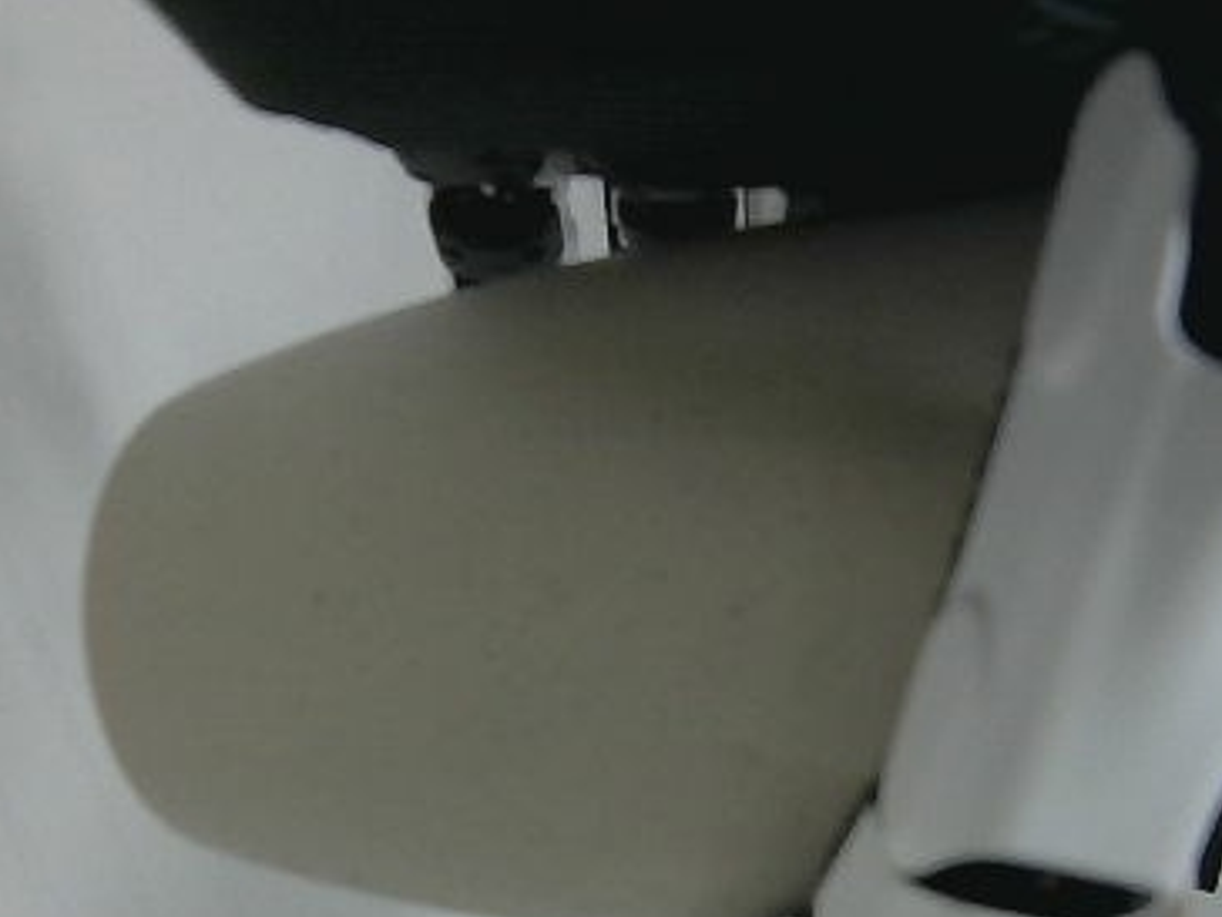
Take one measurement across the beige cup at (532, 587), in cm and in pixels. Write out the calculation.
Actual size ≈ 5.7 cm
Endpoints: (483, 916), (580, 269)
Size in pixels = √((580 - 483)² + (916 - 269)²) = 654 px
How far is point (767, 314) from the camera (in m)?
0.120
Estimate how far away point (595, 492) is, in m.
0.118
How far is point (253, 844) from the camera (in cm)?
14.5
